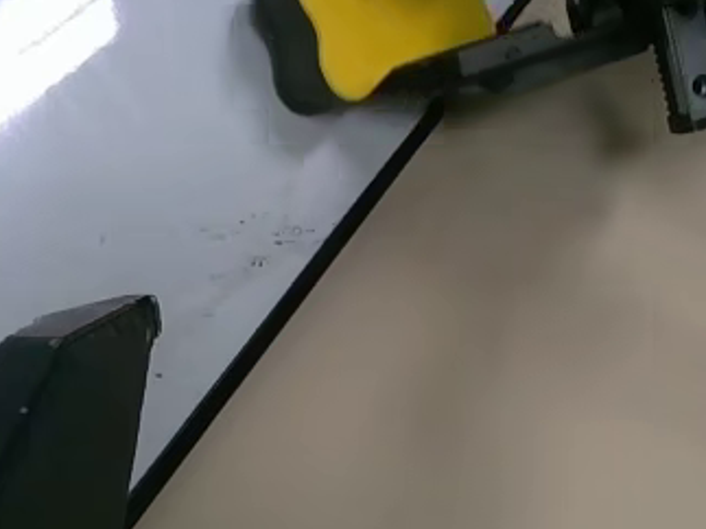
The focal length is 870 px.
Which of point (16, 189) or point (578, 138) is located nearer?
point (16, 189)

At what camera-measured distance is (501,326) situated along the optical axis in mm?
221

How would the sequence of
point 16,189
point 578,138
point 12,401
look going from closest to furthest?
point 12,401 → point 16,189 → point 578,138

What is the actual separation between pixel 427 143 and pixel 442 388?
74 mm

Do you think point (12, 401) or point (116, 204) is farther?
point (116, 204)

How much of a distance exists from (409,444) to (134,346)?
0.377ft

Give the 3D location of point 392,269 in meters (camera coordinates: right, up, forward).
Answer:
(0.010, -0.001, 0.222)

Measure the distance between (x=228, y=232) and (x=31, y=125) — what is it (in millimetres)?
47

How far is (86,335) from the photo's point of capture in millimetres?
83

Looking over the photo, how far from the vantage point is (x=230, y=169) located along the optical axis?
0.641 ft

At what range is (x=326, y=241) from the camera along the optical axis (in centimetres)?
21.2

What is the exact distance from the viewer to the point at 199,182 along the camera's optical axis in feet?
0.623

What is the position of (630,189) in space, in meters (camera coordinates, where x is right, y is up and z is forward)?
(0.081, 0.022, 0.249)

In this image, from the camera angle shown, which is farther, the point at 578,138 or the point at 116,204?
the point at 578,138

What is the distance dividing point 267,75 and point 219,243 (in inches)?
1.75

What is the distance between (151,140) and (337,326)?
2.49 inches

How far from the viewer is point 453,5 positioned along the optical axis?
21.8 centimetres

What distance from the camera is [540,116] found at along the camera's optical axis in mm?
254

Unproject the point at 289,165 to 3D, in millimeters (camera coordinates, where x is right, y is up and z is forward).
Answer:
(-15, 24, 207)

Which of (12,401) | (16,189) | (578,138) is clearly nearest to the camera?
(12,401)

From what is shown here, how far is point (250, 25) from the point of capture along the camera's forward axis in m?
0.205

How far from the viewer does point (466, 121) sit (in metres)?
0.249

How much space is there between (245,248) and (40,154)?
0.161 ft
